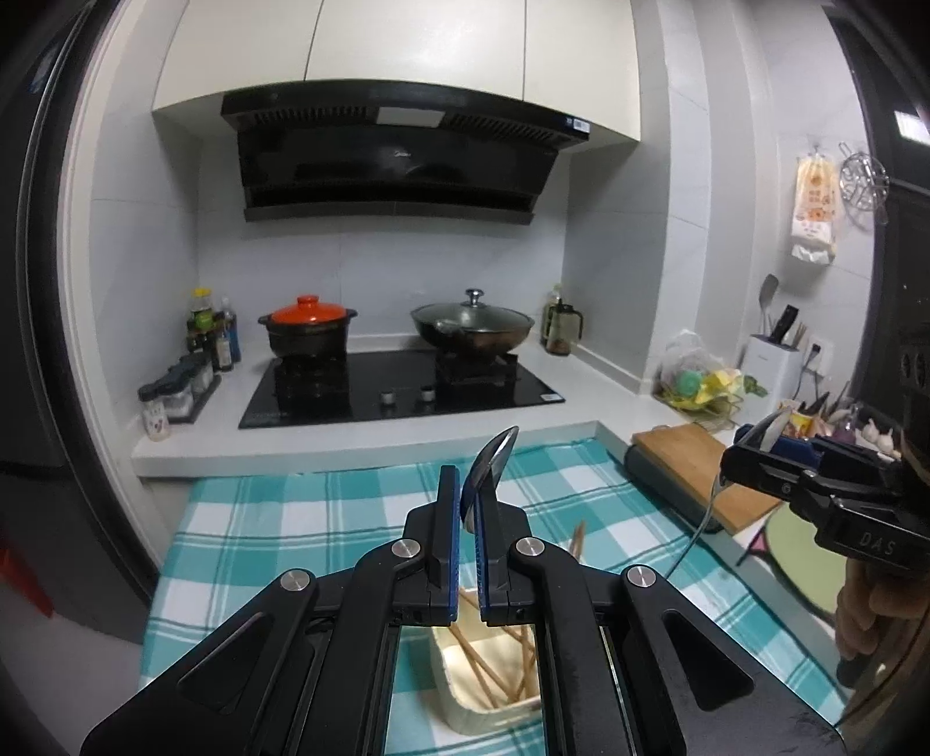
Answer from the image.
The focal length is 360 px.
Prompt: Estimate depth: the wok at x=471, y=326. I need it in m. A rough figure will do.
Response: about 0.82 m

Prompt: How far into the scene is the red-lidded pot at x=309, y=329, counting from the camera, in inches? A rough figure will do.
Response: about 29 in

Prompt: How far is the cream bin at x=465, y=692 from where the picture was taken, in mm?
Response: about 280 mm

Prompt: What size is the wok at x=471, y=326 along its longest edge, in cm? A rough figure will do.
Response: about 31 cm

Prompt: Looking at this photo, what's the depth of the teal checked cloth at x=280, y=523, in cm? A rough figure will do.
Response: about 49 cm

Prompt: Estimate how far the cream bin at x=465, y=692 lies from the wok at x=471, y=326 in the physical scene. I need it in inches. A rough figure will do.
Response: about 28 in

